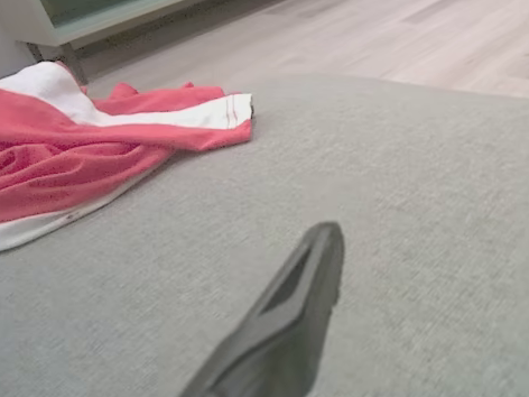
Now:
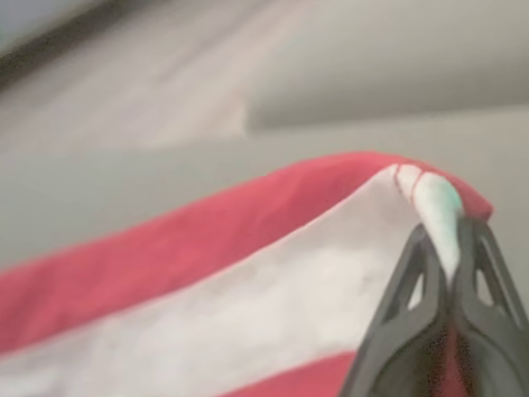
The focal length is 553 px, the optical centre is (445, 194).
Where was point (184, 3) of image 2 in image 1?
out of view
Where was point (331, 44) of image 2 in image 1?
out of view
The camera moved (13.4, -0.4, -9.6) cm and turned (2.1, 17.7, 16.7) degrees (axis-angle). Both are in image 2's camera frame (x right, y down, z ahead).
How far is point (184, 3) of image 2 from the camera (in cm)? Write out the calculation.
Match in image 1: out of view, so can't triangulate
Estimated depth ≈ 266.6 cm
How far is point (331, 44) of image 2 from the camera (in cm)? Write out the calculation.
Match in image 1: out of view, so can't triangulate
Estimated depth ≈ 61.8 cm
